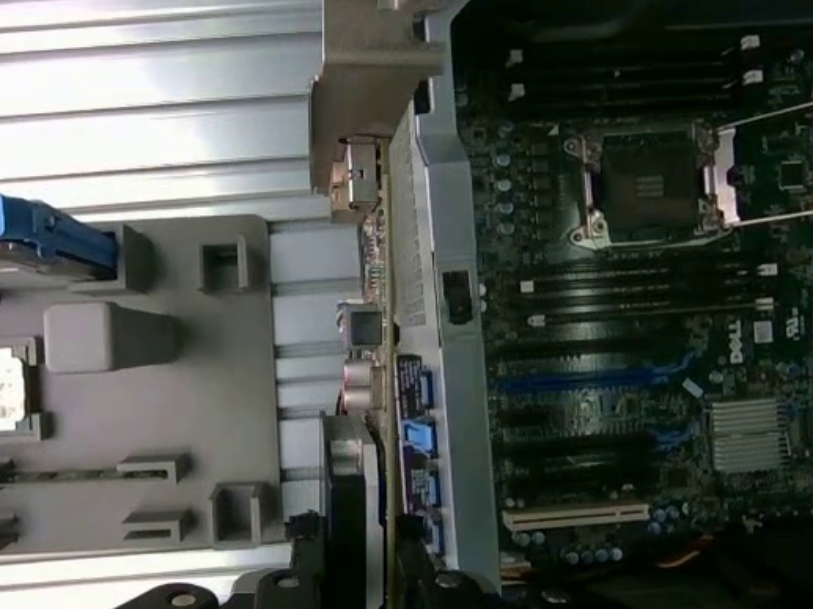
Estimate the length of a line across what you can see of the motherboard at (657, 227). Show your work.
Physical size ~ 31.0 cm
Endpoints: (646, 46), (677, 551)
Size in the image = sqrt((677 - 646)**2 + (551 - 46)**2) = 506 px
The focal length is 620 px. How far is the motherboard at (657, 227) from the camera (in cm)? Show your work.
Distance from the camera = focal length * physical size / size in the image = 620 * 31.0 / 506 = 38.0 cm
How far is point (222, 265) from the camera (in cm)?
36.8
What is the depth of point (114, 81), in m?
0.393
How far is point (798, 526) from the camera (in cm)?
37.7
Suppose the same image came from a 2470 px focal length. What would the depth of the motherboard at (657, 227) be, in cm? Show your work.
Distance from the camera = focal length * physical size / size in the image = 2470 * 31.0 / 506 = 151.3 cm
